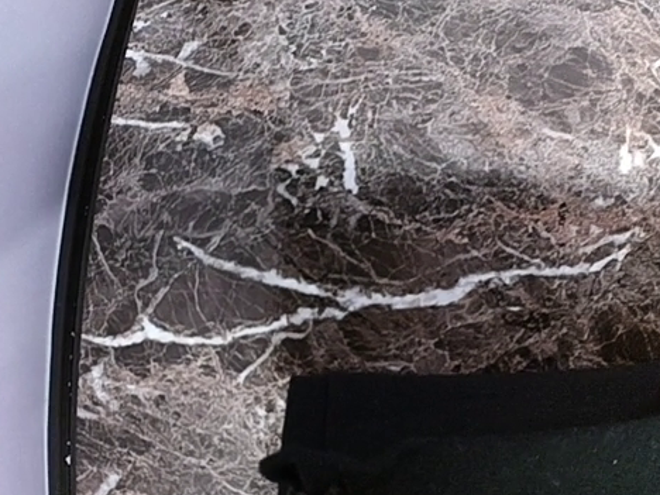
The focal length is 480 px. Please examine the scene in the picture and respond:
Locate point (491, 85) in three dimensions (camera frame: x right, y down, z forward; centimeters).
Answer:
(8.4, -8.3, 23.2)

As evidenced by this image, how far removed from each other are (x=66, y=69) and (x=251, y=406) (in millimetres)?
220

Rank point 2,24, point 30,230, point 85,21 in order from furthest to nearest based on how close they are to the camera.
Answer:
point 85,21
point 30,230
point 2,24

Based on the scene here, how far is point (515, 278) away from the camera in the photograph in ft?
0.711

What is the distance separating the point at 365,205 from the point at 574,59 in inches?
5.73

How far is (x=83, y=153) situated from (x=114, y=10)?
4.06 inches

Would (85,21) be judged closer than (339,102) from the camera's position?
No

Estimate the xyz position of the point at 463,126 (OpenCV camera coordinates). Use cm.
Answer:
(6.6, -6.0, 22.9)

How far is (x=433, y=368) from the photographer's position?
0.701 ft

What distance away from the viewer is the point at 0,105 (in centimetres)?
20.1

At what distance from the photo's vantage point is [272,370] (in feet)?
0.715

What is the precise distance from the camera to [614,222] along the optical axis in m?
0.217

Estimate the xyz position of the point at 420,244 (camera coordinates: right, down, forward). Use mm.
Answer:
(42, -1, 222)

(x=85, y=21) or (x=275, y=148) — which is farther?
(x=85, y=21)

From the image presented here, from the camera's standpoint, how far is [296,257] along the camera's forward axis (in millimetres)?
225

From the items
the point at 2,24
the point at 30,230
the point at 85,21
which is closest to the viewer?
the point at 2,24

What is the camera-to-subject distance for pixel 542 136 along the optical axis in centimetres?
22.6

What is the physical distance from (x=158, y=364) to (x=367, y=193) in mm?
131

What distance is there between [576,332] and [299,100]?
178 millimetres

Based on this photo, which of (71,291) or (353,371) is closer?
(353,371)

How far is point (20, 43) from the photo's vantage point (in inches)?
8.19

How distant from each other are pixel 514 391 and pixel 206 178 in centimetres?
17.8

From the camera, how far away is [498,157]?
226 mm
